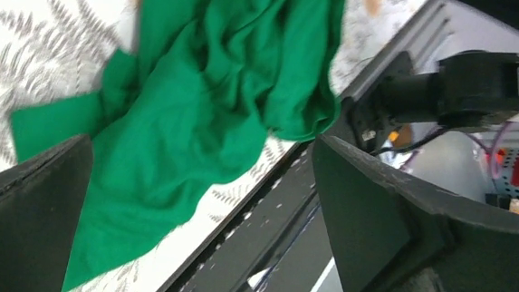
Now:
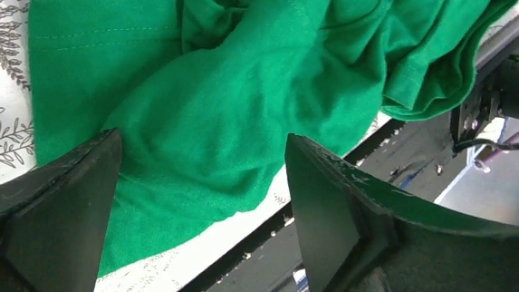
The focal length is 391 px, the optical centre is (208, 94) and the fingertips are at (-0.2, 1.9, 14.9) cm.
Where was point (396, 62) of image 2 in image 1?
[263, 100]
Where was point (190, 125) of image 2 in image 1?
[119, 166]
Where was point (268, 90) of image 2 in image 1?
[168, 135]
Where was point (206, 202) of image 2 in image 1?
[145, 217]
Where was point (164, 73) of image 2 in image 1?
[97, 139]
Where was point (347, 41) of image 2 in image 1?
[223, 95]
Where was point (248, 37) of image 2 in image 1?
[143, 104]
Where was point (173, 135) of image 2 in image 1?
[110, 174]
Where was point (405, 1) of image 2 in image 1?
[254, 61]
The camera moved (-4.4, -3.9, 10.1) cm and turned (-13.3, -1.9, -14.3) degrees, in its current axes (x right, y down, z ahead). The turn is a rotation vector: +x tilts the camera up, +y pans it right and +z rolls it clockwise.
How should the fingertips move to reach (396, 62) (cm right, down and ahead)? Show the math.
Match in image 1: (263, 100)
Lens distortion: small
Without the rotation = (263, 100) rotated by (13.3, 1.9, 14.3) degrees = (286, 24)
Shift in x = 286 − 396 = -110 px
Pixels from centre = 286 − 208 = 78 px
Depth = (focal length × move right − pixels from centre × move ahead) ÷ shift = (391 × (-4.4) − 78 × 10.1) ÷ (-110) = (-1720.4 − 787.8) ÷ (-110) = -2508.2 ÷ (-110) = 22.8 cm
Right of the camera = (x − centre x) × depth ÷ focal length = (396 − 208) × 22.8 ÷ 391 = 11.0 cm
Down from the camera = (y − centre y) × depth ÷ focal length = (62 − 94) × 22.8 ÷ 391 = -1.9 cm
From the fingertips = (right, down, depth) − fingertips = (11.0, -1.9, 22.8) − (-0.2, 1.9, 14.9) = (11.2, -3.8, 7.9) cm
Between the fingers? no
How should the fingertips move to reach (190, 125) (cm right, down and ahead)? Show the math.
Match in image 1: (119, 166)
Lens distortion: small
Without the rotation = (119, 166) rotated by (13.3, 1.9, 14.3) degrees = (130, 53)
Shift in y = 53 − 125 = -72 px
Pixels from centre = 53 − 94 = -41 px
Depth = (focal length × move down − pixels from centre × move ahead) ÷ shift = (391 × (-3.9) − (-41) × 10.1) ÷ (-72) = (-1524.9 − (-414.1)) ÷ (-72) = -1110.8 ÷ (-72) = 15.4 cm
Right of the camera = (x − centre x) × depth ÷ focal length = (190 − 208) × 15.4 ÷ 391 = -0.7 cm
Down from the camera = (y − centre y) × depth ÷ focal length = (125 − 94) × 15.4 ÷ 391 = 1.2 cm
From the fingertips = (right, down, depth) − fingertips = (-0.7, 1.2, 15.4) − (-0.2, 1.9, 14.9) = (-0.5, -0.7, 0.5) cm
Between the fingers? maybe
